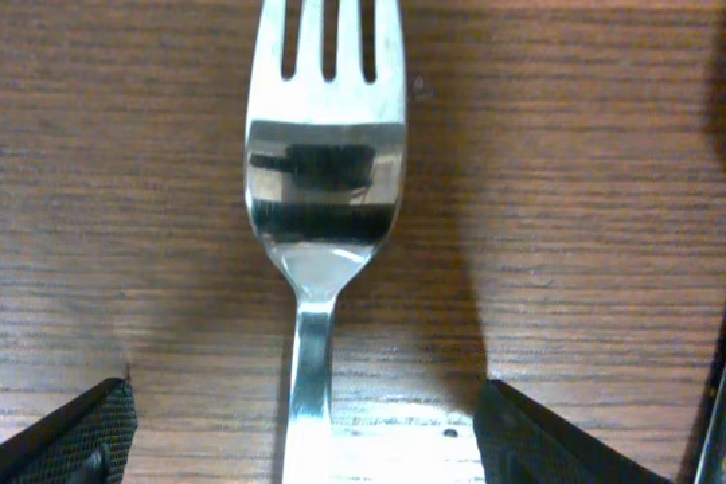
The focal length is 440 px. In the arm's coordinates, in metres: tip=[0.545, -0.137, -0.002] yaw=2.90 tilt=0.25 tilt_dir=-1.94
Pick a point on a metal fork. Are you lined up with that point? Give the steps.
Metal fork: at (326, 125)
Spot straight below the gripper: (299, 400)
Error right in the image ≈ 0.003 m
Error up in the image ≈ 0.057 m
Image right, in the arm's axes = (cos(yaw), sin(yaw)) = (cos(2.90), sin(2.90)) = (-0.971, 0.239)
Image up, in the arm's axes = (-sin(yaw), cos(yaw)) = (-0.239, -0.971)
Move = error right × image right + error up × image up = 0.003 × (-0.971, 0.239) + 0.057 × (-0.239, -0.971) = (-0.017, -0.055) m
New position = tip + move = (0.545, -0.137) + (-0.017, -0.055) = (0.528, -0.192) m
Distance to move = √((-0.017)² + (-0.055)²) = 0.058 m
Lined up (within 0.02 m)? 0.058 ≥ 0.02, so no
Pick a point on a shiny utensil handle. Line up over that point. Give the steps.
Shiny utensil handle: at (308, 430)
Spot straight below the gripper: (299, 400)
Error right in the image ≈ 0.002 m
Error up in the image ≈ -0.008 m
Image right, in the arm's axes = (cos(yaw), sin(yaw)) = (cos(2.90), sin(2.90)) = (-0.971, 0.239)
Image up, in the arm's axes = (-sin(yaw), cos(yaw)) = (-0.239, -0.971)
Move = error right × image right + error up × image up = 0.002 × (-0.971, 0.239) + (-0.008) × (-0.239, -0.971) = (0.000, 0.008) m
New position = tip + move = (0.545, -0.137) + (0.000, 0.008) = (0.545, -0.129) m
Distance to move = √(0.000² + 0.008²) = 0.008 m
Already lined up (within 0.02 m)? 0.008 < 0.02, so yes
